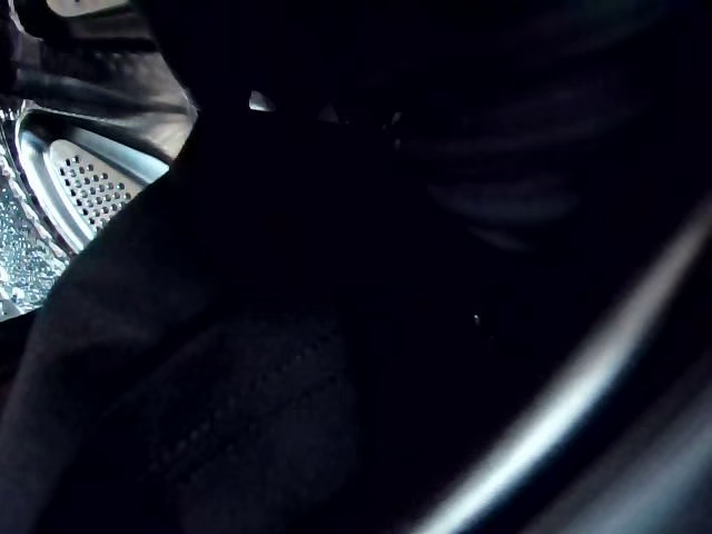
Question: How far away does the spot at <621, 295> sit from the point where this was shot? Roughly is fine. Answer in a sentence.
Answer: Relative to the camera, the spot at <621, 295> sits at a depth of 4cm.

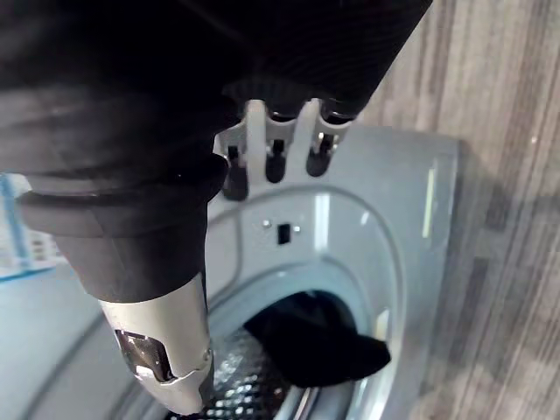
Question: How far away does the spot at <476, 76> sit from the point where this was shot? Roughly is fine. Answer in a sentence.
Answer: Relative to the camera, the spot at <476, 76> sits at a depth of 43cm.

